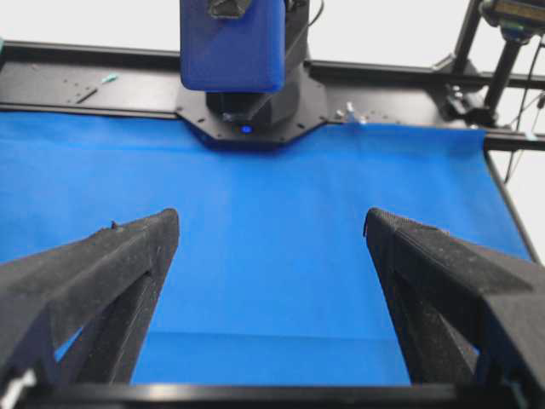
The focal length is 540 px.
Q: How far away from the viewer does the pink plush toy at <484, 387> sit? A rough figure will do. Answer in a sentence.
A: There isn't a pink plush toy in this view.
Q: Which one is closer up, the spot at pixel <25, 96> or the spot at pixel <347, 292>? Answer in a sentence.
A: Out of the spot at pixel <25, 96> and the spot at pixel <347, 292>, closest to the camera is the spot at pixel <347, 292>.
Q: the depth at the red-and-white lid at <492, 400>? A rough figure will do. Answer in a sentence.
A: I'd need a view that shows the red-and-white lid, and this one doesn't.
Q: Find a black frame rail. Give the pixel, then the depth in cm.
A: <85, 80>, 75 cm
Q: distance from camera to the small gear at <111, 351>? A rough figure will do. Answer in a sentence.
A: I can't find the small gear in this picture.
